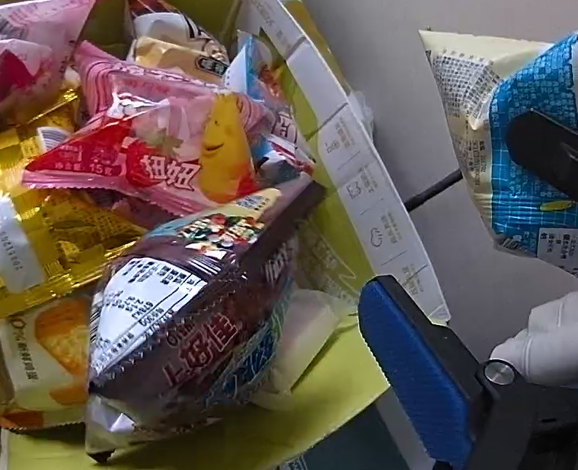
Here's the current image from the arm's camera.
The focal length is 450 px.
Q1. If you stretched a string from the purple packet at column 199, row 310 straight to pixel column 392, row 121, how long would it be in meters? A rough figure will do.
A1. 0.86 m

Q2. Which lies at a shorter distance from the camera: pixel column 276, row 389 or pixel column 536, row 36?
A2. pixel column 276, row 389

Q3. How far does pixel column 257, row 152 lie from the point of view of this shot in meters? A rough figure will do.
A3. 0.25 m

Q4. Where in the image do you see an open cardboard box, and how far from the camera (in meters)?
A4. column 352, row 157, 0.29 m

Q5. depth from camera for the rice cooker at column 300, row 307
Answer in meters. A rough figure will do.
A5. I can't spot any rice cooker.

